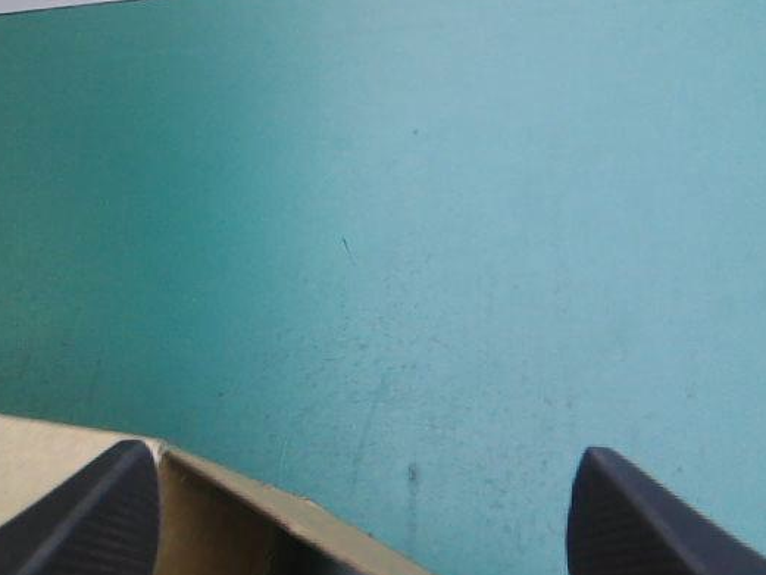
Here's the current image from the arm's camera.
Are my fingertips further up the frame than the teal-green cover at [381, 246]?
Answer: No.
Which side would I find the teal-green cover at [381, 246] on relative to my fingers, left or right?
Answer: Right.
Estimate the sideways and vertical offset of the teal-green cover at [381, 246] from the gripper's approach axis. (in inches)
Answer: Right 0.5 inches, down 2.0 inches.
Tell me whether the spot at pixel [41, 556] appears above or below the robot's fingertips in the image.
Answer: Below.
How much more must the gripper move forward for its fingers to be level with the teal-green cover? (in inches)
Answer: Approximately 12.7 inches.
